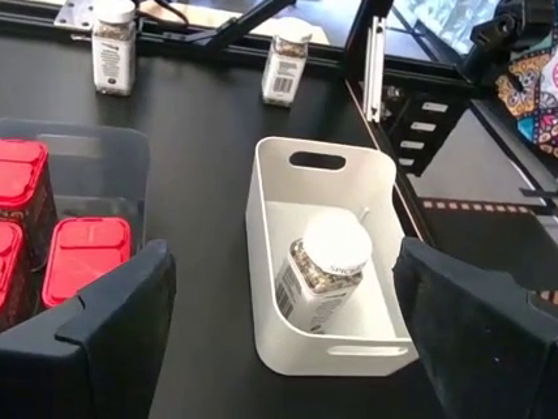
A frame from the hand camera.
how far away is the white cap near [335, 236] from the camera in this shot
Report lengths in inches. 11.5 inches.
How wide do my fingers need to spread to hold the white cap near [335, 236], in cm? Something like 4.7 centimetres.
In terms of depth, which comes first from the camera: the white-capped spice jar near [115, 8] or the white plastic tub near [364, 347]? It looks like the white plastic tub is nearer.
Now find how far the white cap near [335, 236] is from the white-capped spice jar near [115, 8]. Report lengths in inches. Around 13.7 inches.
